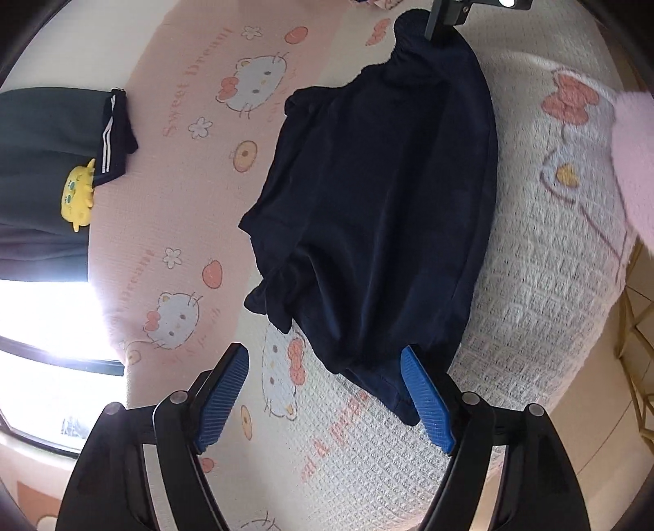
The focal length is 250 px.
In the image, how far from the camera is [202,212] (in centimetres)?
46.7

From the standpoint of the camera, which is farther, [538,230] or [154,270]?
[154,270]

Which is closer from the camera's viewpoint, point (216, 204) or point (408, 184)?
point (408, 184)

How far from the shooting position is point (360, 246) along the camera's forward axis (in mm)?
205

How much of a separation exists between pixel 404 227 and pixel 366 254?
1.68 inches

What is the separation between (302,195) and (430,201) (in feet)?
0.57

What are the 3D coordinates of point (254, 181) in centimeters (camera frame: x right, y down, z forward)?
(-13.8, -18.6, 45.9)

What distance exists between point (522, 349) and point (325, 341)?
0.508 feet

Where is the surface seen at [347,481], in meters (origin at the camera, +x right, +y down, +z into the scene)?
(0.021, 0.191, 0.177)

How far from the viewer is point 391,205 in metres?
0.17

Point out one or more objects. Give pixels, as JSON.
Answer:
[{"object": "dark green cushion", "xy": [41, 163]}, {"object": "bright window", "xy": [49, 319]}]

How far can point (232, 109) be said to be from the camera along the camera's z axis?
412 mm

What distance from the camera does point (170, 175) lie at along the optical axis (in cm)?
42.7

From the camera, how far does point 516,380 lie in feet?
0.32

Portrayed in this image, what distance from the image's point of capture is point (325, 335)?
0.708 ft

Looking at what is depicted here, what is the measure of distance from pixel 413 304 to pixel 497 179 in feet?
0.32

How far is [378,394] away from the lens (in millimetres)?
165

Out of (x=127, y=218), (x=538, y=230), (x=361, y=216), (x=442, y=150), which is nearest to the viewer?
(x=538, y=230)
